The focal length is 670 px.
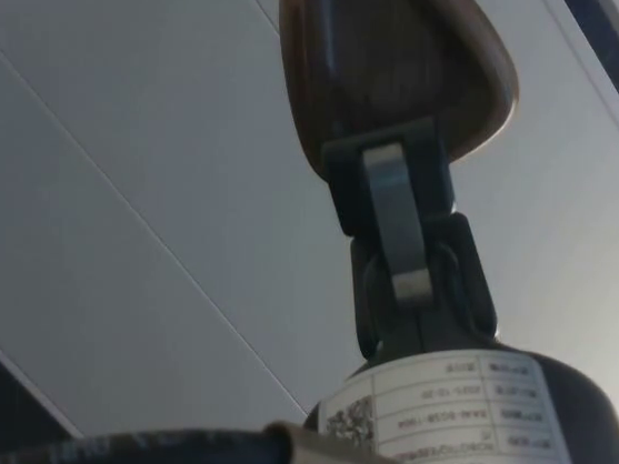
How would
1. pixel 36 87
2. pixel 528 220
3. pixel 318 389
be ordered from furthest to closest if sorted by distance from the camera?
pixel 318 389 → pixel 528 220 → pixel 36 87

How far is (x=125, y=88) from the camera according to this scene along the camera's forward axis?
1239 mm

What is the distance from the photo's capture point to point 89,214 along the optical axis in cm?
130.7

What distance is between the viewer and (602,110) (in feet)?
4.16

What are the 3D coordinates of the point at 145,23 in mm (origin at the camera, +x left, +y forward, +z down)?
(288, 1207, -364)

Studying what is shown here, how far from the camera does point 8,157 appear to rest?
1270mm

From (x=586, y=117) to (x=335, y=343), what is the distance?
25.68 inches

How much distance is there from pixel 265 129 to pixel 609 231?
0.70m

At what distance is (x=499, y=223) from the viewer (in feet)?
4.34

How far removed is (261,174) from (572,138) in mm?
588

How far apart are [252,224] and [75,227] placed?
342 mm

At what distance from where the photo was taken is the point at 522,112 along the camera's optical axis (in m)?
1.27

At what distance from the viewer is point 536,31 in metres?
1.23

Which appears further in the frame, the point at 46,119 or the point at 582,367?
the point at 582,367

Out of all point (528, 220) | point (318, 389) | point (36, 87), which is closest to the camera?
point (36, 87)

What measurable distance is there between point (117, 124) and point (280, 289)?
1.451ft

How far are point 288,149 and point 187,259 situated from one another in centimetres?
29.7

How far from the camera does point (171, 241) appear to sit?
132.7 centimetres

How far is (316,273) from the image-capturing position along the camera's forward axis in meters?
1.35

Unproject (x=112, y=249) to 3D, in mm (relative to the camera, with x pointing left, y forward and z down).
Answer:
(385, 1328, 34)

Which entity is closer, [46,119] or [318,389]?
[46,119]

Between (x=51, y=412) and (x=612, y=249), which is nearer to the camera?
(x=612, y=249)

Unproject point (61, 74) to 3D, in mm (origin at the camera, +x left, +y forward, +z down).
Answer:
(442, 1228, -280)
